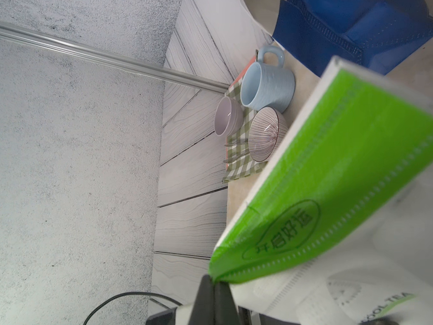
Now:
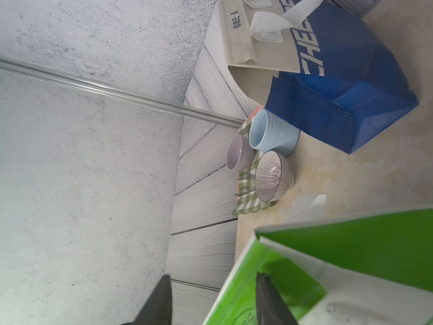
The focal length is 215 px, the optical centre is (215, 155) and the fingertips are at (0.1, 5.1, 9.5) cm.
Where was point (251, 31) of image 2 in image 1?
out of view
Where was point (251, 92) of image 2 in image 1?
[258, 14]
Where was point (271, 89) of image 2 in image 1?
[279, 13]
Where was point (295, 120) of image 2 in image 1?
[303, 55]
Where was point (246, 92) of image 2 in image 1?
[252, 14]
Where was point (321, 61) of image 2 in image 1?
out of view
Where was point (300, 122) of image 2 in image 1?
[307, 57]
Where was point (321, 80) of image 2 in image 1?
[335, 4]
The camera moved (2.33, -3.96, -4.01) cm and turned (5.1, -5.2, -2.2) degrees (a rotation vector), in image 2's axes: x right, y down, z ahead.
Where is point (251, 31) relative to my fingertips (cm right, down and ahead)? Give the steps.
Same point in image 1: out of view, so can't triangulate
Depth by eye ≈ 24.4 cm
Right of the camera ≈ 4.1 cm
Down from the camera ≈ -13.1 cm
Offset = (right, down, depth) − fingertips = (4.1, -13.1, 24.4) − (0.1, 5.1, 9.5) = (4.0, -18.2, 14.9) cm
Is that point where the fingertips would close? no
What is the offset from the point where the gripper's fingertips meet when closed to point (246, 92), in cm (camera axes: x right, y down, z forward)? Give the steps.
Same point in image 1: (252, 14)
Lens distortion: small
Without the rotation = (252, 14) rotated by (-5.1, 5.2, 2.2) degrees = (275, 39)
Parallax in y = 39 − 92 = -53 px
Pixels from centre = 39 − 155 = -116 px
Depth = (focal length × move down − pixels from centre × move ahead) ÷ parallax = (215 × (-3.96) − (-116) × (-4.01)) ÷ (-53) = (-851.4 − 465.16) ÷ (-53) = -1316.56 ÷ (-53) = 24.8 cm
Right of the camera ≈ 3.6 cm
Down from the camera ≈ -6.7 cm
Offset = (right, down, depth) − fingertips = (3.6, -6.7, 24.8) − (0.1, 5.1, 9.5) = (3.5, -11.8, 15.3) cm
Is that point where the fingertips would close? no
